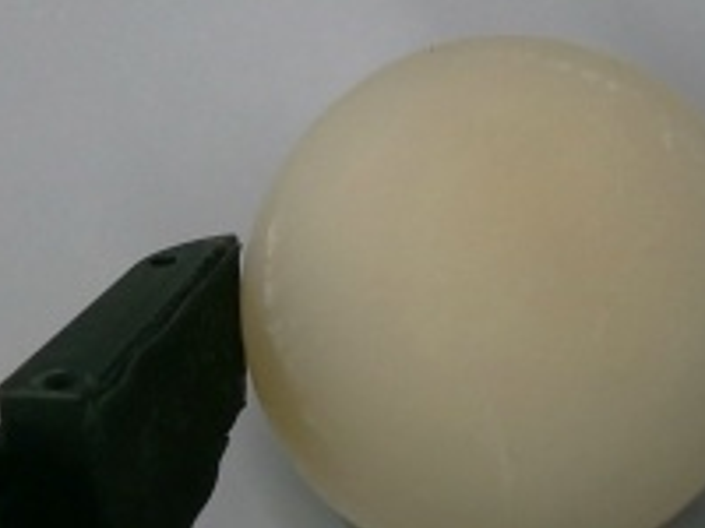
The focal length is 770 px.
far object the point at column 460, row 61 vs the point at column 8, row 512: point at column 460, row 61
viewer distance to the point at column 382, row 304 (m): 0.093
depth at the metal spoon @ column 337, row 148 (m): no metal spoon visible
